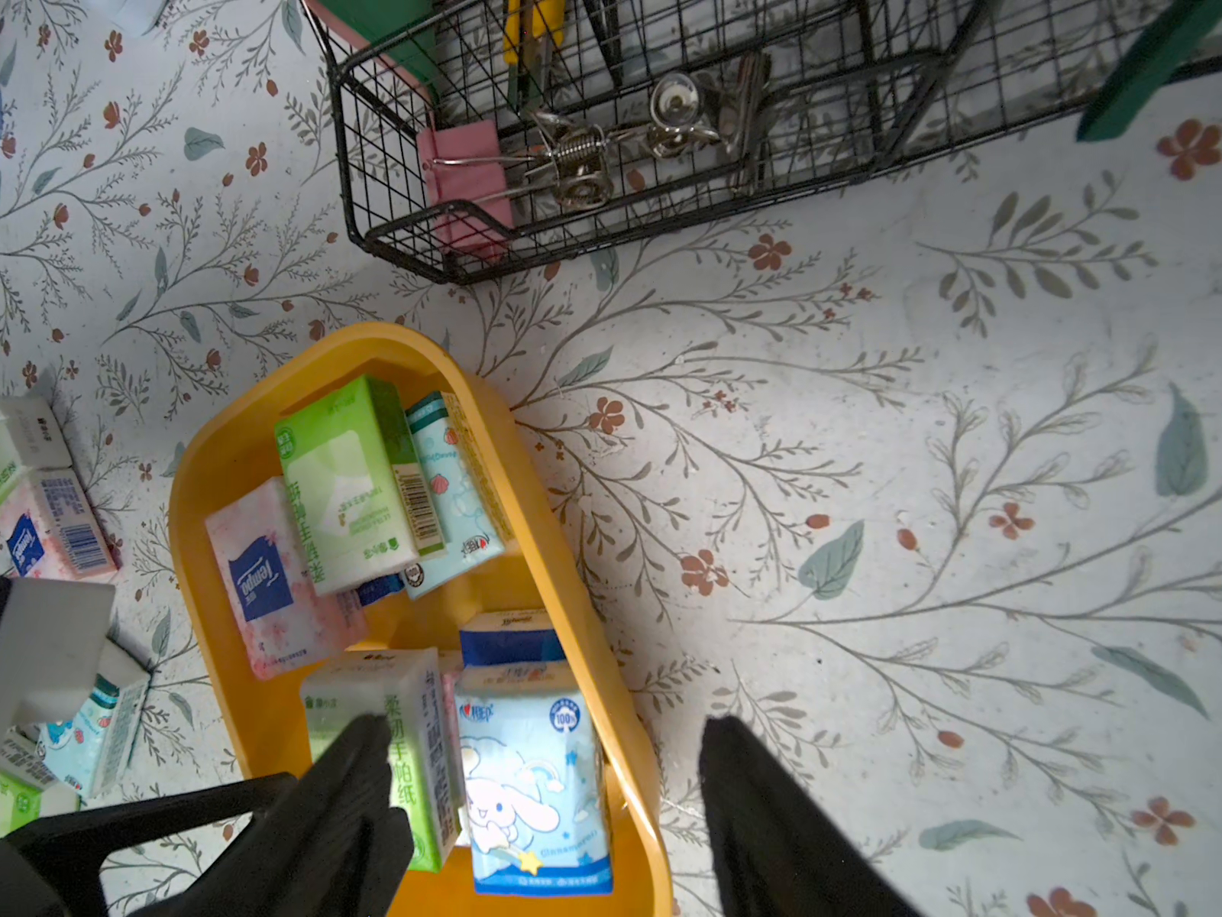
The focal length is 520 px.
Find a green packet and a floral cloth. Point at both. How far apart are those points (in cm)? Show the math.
Green packet: pixel (347, 450), depth: about 21.0 cm
Floral cloth: pixel (912, 422), depth: about 20.1 cm
Gap in the image plane: about 22.5 cm
Depth gap = 21.0 - 20.1 = 0.9 cm
Distance = sqrt(gap in the image plane^2 + depth gap^2) = sqrt(22.5^2 + 0.9^2) = 22.5 cm
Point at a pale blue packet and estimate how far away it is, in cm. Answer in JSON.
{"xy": [530, 743], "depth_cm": 18.7}
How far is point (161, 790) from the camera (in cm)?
34.3
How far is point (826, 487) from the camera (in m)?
0.211
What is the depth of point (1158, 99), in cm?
17.5
